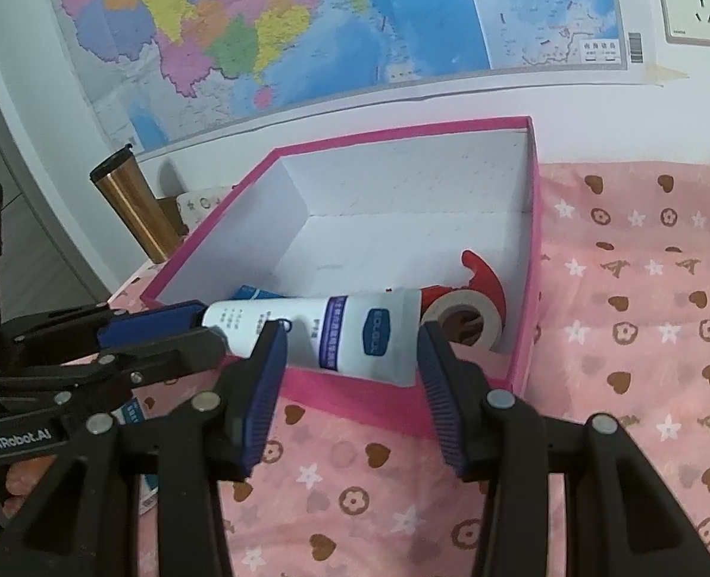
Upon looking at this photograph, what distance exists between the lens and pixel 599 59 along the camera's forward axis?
21.7 centimetres

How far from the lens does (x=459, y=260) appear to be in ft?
1.08

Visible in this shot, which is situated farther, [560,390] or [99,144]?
[99,144]

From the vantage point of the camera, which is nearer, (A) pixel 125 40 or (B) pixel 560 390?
(B) pixel 560 390

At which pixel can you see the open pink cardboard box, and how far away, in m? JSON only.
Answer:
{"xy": [406, 410], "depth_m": 0.198}

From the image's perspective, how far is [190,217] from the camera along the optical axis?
589 millimetres

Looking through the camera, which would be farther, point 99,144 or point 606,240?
point 99,144

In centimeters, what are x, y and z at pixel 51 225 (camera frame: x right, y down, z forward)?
(-121.7, -20.4, 107.8)

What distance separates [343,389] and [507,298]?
156 millimetres

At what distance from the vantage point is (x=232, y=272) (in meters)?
0.37

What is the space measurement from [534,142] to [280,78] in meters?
0.29

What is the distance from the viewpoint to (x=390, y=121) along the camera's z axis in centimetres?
36.2

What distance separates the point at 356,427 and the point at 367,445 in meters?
0.02

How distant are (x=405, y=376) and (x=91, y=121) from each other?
0.89m

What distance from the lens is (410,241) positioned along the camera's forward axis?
0.37 meters

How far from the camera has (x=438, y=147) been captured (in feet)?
1.06

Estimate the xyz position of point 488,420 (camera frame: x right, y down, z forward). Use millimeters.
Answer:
(30, 30, 75)

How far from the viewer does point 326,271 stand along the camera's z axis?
389mm
